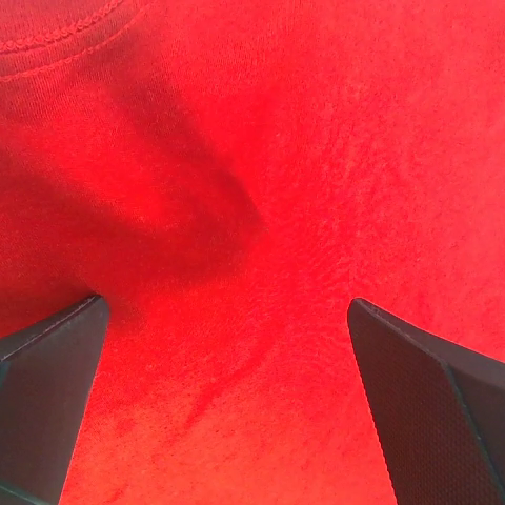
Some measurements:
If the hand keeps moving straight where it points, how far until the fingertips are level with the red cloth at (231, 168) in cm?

around 3.4 cm

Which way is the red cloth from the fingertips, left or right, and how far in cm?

0.3 cm to the right

